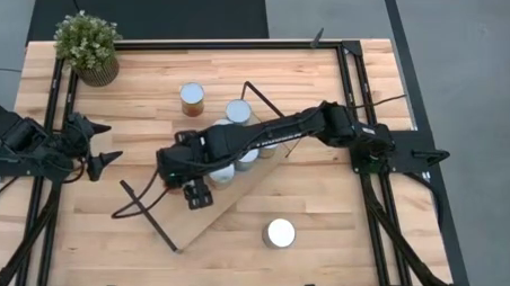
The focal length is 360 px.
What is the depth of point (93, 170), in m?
0.817
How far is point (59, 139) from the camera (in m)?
0.835
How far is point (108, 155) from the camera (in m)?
0.872
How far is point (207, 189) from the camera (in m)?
0.813
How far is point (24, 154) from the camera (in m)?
0.755
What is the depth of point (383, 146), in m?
0.889
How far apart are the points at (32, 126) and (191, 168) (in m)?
0.358
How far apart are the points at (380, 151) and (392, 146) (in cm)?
2.9
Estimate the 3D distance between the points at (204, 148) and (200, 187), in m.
0.130
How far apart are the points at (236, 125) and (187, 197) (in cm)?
22.5
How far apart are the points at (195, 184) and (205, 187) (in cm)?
2.7
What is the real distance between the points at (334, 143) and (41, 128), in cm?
61.8
